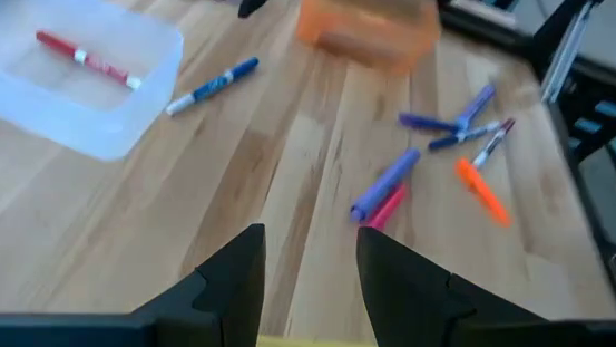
<question>If the purple marker at (365,205) and the red marker at (66,48) are sorted by x with reverse=True, which ends up last, the purple marker at (365,205) or the red marker at (66,48)?
[1] the red marker
[2] the purple marker</question>
<answer>1</answer>
<question>Would sliding the purple marker at (365,205) a little rightward in the image bring it nearer to the red marker at (66,48)?
[1] yes
[2] no</question>
<answer>2</answer>
<question>If a wipe transition reveals the image starting from the right edge, is the gripper revealed after or before the pink marker at (388,212)?
[1] after
[2] before</question>
<answer>1</answer>
<question>Which of the pink marker at (388,212) or the red marker at (66,48) has the larger y coordinate if y increases downward in the image?
[1] the red marker
[2] the pink marker</question>
<answer>2</answer>
